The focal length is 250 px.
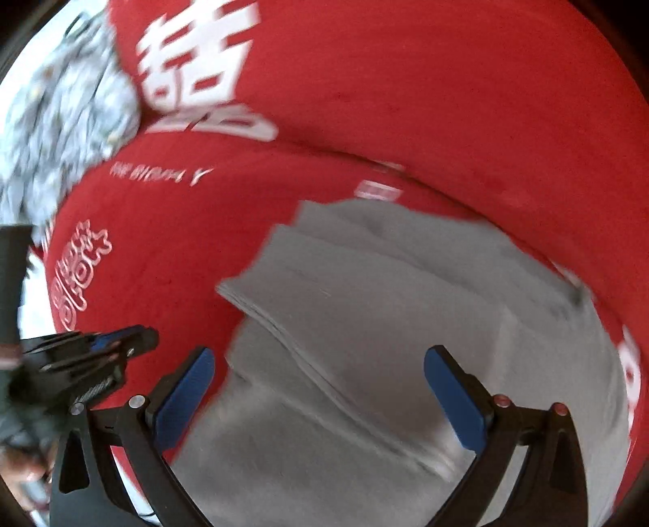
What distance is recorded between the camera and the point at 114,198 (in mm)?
246

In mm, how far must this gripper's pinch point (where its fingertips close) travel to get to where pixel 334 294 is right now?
39

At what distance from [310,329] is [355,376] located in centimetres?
3.9

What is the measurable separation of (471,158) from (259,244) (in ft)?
0.58

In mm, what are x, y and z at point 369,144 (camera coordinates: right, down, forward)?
(47, -120, 208)

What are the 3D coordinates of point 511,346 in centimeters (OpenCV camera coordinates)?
(13.9, 5.3, 13.5)

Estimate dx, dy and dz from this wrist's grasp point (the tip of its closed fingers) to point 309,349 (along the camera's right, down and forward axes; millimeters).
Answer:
(-7, 8, 13)

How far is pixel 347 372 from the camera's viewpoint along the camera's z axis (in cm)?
13.6

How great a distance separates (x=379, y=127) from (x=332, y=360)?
18.5 centimetres

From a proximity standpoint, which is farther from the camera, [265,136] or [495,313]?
[265,136]

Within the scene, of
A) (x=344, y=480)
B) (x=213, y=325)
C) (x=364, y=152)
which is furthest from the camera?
(x=364, y=152)

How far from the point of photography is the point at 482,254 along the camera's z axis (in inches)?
6.61

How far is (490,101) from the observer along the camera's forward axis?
0.328 feet

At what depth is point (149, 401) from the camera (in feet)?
0.20

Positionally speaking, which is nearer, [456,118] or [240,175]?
[456,118]

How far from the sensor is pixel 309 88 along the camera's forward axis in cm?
17.5

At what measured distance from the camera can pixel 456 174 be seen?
0.18 metres

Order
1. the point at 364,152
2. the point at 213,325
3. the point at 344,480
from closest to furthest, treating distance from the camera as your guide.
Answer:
the point at 344,480, the point at 213,325, the point at 364,152

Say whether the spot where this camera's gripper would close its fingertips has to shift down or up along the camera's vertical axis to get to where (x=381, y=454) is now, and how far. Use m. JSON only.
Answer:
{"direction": "down", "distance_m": 0.071}

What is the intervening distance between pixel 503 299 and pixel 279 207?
19.3 centimetres

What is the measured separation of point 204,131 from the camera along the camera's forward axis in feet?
0.92

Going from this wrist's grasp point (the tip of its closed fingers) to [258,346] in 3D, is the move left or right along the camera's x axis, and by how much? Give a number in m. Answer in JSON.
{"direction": "left", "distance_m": 0.039}

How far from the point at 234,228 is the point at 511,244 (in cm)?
24.0

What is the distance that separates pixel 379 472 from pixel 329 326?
10.0 cm

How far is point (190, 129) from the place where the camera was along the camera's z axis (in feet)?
0.94

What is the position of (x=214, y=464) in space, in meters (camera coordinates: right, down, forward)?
(-0.070, 0.127, 0.120)
